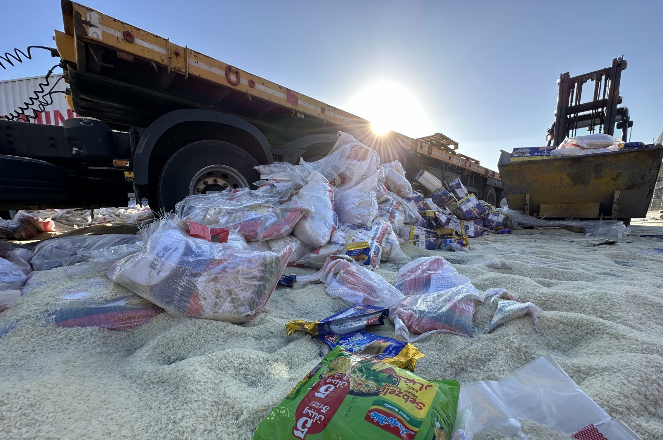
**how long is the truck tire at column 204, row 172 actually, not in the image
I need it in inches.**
40.0in.

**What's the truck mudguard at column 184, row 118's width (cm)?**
32.4cm.

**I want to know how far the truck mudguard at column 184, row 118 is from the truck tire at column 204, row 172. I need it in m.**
0.493m.

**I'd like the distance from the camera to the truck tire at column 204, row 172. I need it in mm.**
2958mm.

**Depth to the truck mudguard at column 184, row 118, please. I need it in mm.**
2854mm.

